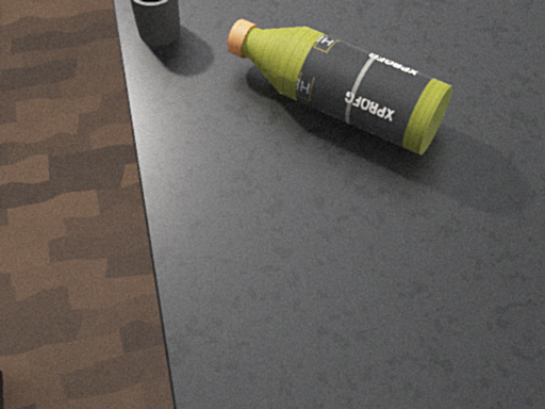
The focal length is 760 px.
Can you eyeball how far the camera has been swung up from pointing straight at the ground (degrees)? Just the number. 33
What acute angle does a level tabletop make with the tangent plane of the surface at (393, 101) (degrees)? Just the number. 39
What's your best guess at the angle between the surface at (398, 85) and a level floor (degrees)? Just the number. 13
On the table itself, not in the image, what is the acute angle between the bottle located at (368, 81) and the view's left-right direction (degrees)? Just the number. 30
